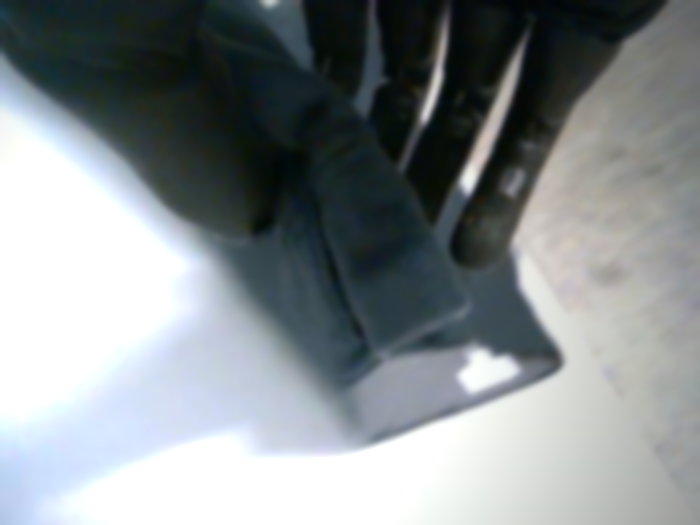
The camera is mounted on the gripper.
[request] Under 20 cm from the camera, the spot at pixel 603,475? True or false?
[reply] False.
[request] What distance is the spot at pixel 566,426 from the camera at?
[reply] 36.8 cm.
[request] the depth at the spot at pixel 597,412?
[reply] 43.7 cm.
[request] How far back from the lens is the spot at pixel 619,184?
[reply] 48.5 cm.
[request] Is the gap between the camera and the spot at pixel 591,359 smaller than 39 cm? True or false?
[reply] False.
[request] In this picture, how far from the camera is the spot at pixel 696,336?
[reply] 44.9 cm.
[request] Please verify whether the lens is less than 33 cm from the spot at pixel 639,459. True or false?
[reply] False.
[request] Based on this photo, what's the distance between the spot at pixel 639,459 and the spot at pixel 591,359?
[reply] 11.2 cm.
